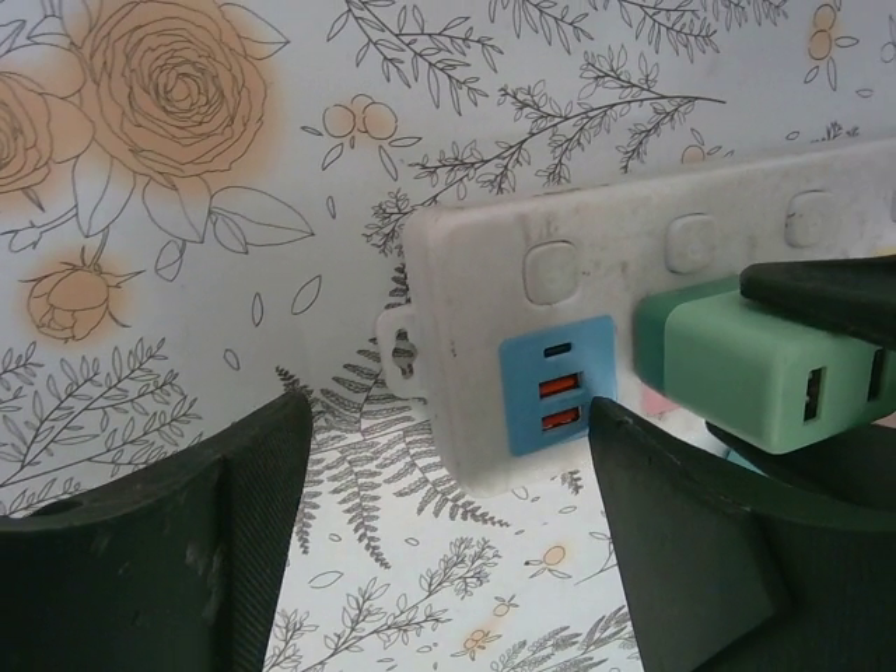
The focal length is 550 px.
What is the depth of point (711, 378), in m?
0.124
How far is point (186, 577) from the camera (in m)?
0.081
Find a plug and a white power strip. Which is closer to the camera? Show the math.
Plug: pixel (781, 384), depth ≈ 10.9 cm
White power strip: pixel (620, 244), depth ≈ 14.1 cm
Compare the depths: 10.9 < 14.1
Closer to the camera: plug
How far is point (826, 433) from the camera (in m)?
0.115
